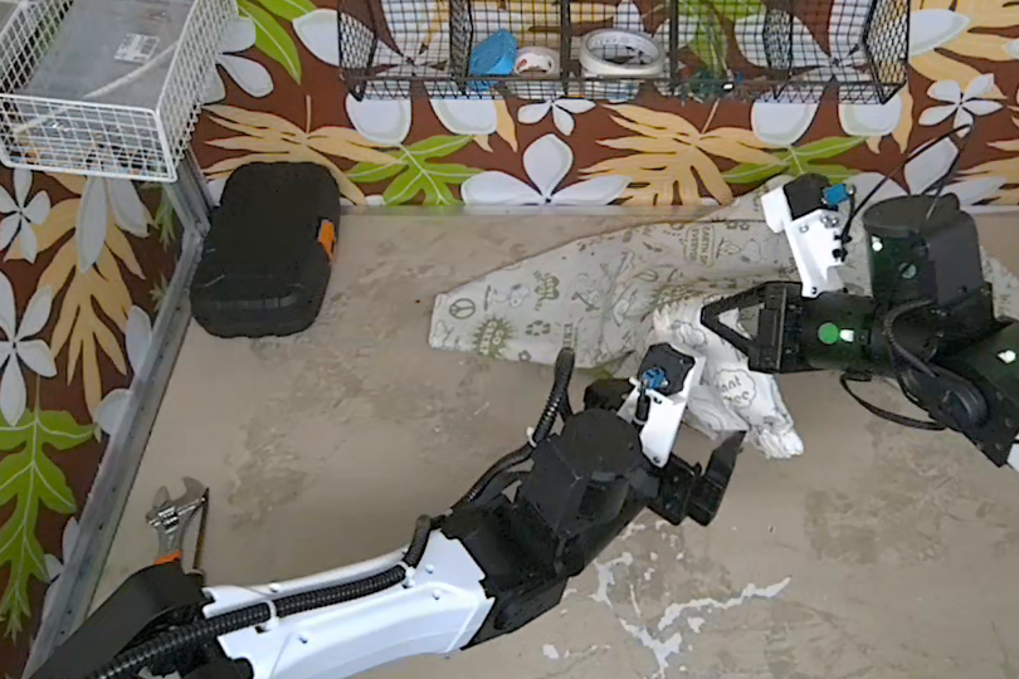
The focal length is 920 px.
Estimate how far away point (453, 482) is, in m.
0.989
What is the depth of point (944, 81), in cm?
111.3
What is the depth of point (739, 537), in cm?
94.6
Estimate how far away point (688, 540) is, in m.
0.944
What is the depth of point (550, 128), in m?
1.175
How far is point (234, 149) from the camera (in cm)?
119.1
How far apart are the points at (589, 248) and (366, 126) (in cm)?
32.7
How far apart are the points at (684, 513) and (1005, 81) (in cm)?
72.3
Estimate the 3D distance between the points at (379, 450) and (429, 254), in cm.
29.3
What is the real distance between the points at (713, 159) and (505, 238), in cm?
29.4
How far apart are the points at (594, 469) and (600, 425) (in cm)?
3.8
